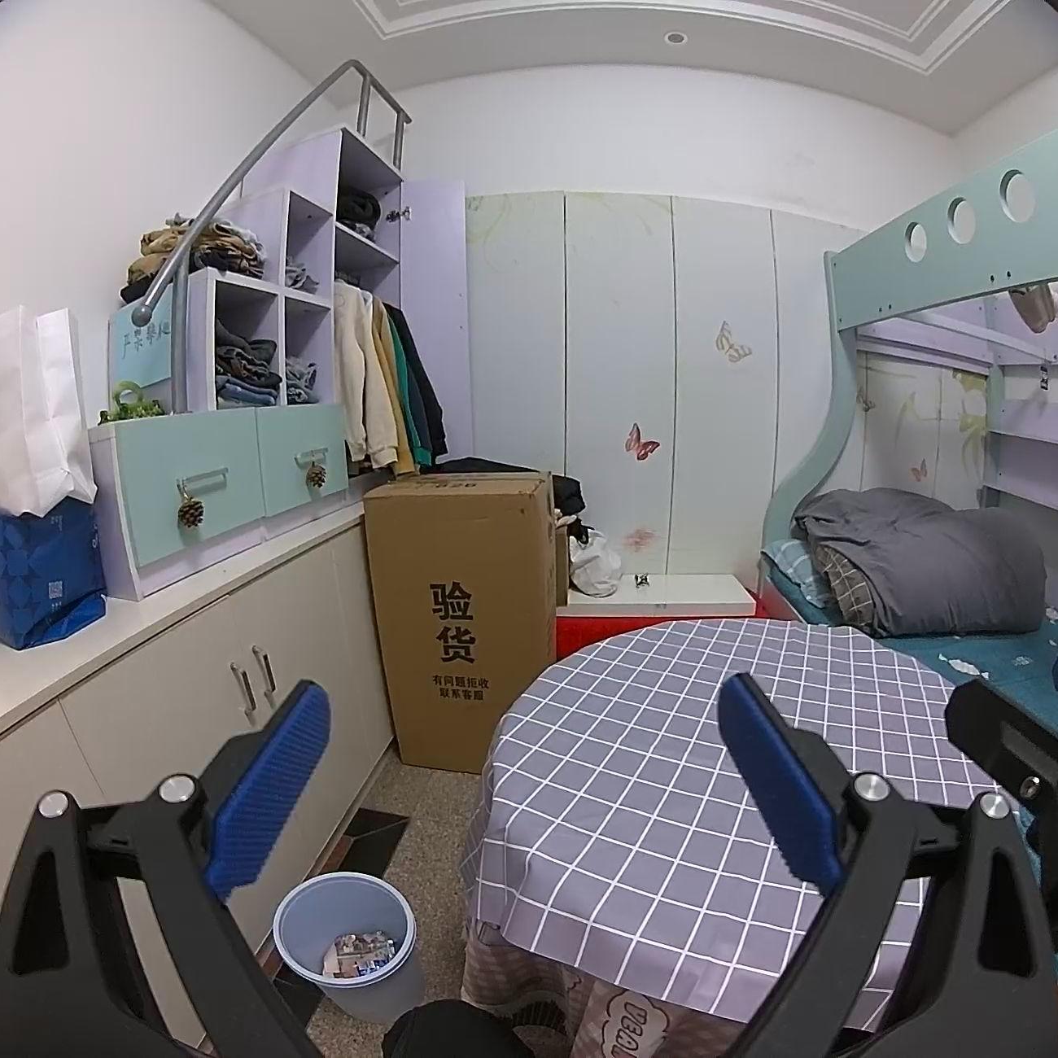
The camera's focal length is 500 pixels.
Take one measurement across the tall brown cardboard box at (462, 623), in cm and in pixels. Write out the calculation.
Actual span ~ 46.8 cm
Endpoints: (379, 628), (554, 618)
Span in the image = sqrt((554 - 379)**2 + (628 - 618)**2) = 175 px
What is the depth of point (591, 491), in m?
1.832
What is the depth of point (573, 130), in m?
1.459
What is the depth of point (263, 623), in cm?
84.6
